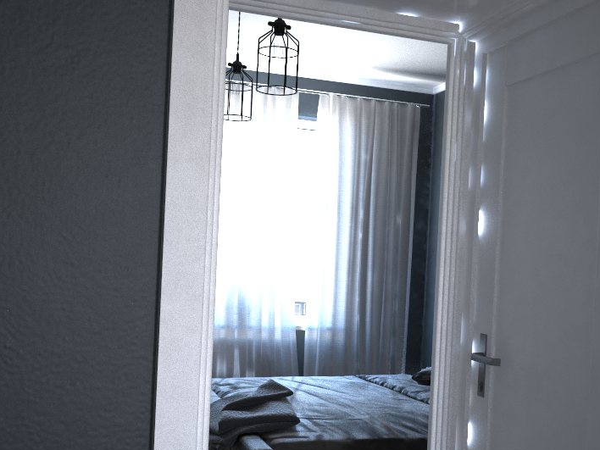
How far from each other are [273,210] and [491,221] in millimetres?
3740

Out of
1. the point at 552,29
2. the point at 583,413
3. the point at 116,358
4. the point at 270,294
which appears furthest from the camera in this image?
the point at 270,294

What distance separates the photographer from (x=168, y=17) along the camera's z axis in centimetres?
141

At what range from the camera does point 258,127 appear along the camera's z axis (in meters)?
6.16

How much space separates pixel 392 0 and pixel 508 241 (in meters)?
0.85

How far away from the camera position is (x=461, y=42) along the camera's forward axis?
2.63m

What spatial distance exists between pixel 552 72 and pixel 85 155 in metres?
1.45

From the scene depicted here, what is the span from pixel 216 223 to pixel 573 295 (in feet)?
3.70

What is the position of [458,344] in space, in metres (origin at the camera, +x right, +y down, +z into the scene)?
(0.55, 0.41, 2.57)

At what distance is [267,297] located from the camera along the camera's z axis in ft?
20.0

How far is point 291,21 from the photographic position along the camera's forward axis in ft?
17.1

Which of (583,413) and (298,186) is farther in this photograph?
(298,186)

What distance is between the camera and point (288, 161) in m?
6.18

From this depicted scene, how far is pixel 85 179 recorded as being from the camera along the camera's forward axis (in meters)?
1.36

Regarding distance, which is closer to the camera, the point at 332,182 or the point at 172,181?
the point at 172,181

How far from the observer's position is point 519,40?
94.2 inches

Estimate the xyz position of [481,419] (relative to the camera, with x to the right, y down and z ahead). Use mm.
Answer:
(603, 643, 2438)

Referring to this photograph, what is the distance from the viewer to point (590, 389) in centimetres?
194

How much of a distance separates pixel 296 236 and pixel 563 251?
4635 millimetres

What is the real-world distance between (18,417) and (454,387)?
5.36 feet

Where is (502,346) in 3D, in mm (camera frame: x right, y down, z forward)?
(648, 388, 2368)

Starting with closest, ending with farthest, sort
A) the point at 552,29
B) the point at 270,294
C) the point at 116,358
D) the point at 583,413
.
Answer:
the point at 116,358 → the point at 583,413 → the point at 552,29 → the point at 270,294
